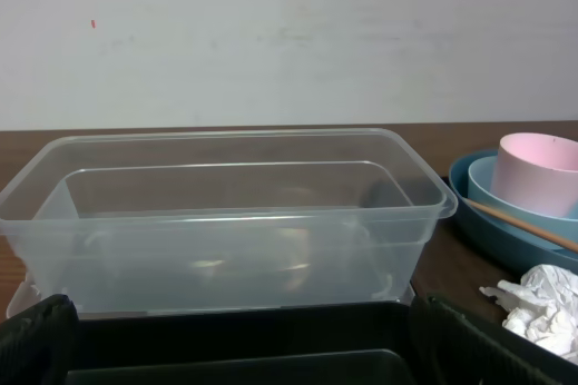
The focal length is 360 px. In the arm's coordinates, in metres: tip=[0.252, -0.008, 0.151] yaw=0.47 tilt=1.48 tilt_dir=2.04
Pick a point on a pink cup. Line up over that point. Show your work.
Pink cup: at (545, 169)
Where the gripper would land: below the image
Error right in the image ≈ 0.253 m
Error up in the image ≈ 0.197 m
Image right, in the arm's axes = (cos(yaw), sin(yaw)) = (cos(0.47), sin(0.47)) = (0.892, 0.453)
Image up, in the arm's axes = (-sin(yaw), cos(yaw)) = (-0.453, 0.892)
Move = error right × image right + error up × image up = 0.253 × (0.892, 0.453) + 0.197 × (-0.453, 0.892) = (0.136, 0.290) m
Goal = tip + move = (0.252, -0.008) + (0.136, 0.290) = (0.388, 0.282) m
Distance to move = √(0.136² + 0.290²) = 0.320 m
Lined up already (within 0.02 m)? 0.320 ≥ 0.02, so no
